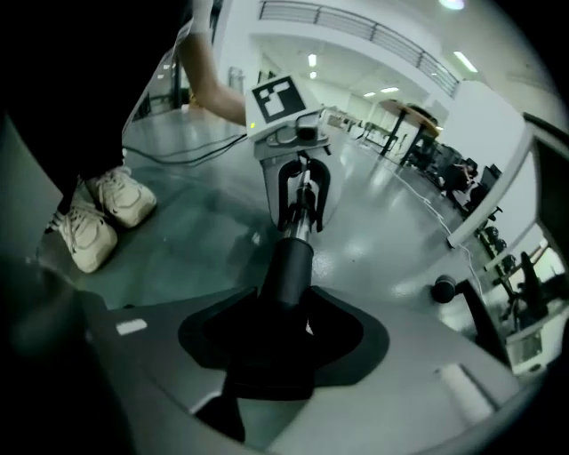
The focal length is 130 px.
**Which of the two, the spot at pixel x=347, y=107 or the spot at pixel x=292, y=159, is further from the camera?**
the spot at pixel x=347, y=107

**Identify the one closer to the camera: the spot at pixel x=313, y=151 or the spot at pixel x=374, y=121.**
the spot at pixel x=313, y=151

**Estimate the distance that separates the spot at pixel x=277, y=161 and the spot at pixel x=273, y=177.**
approximately 24 mm

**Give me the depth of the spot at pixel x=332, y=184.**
approximately 189 mm

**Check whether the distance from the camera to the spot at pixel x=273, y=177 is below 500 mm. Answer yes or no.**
yes

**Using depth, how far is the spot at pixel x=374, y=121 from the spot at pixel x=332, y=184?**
approximately 10277 mm

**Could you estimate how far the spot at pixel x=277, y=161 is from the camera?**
approximately 184 mm

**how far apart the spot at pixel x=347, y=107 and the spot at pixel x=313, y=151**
approximately 9838 mm

